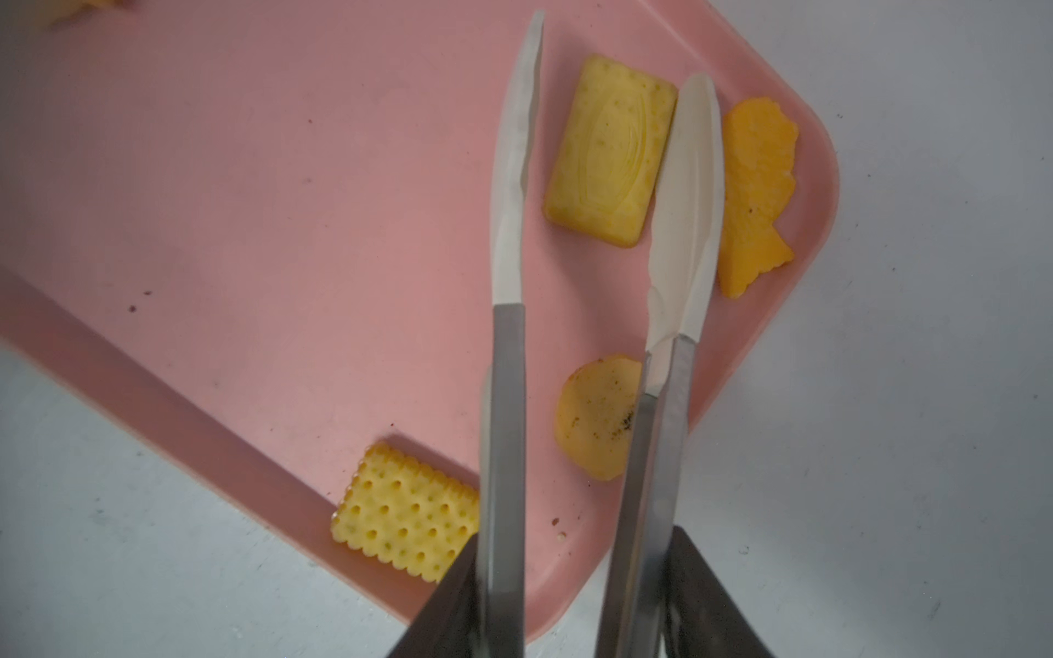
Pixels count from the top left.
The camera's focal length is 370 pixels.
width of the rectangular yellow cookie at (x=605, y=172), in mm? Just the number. 36
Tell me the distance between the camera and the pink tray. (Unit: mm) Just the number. 128
